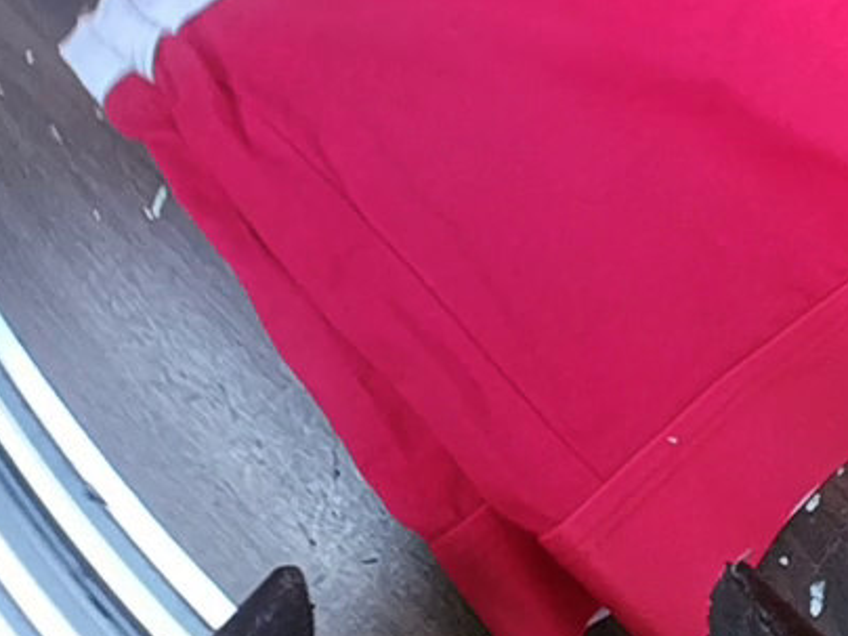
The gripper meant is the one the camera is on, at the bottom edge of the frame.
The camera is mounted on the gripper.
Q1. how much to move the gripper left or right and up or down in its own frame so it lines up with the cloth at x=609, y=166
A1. Right: 0.020 m and up: 0.041 m.

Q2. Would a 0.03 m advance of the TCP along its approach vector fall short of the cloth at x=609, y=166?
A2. Yes.

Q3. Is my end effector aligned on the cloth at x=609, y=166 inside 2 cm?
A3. No.

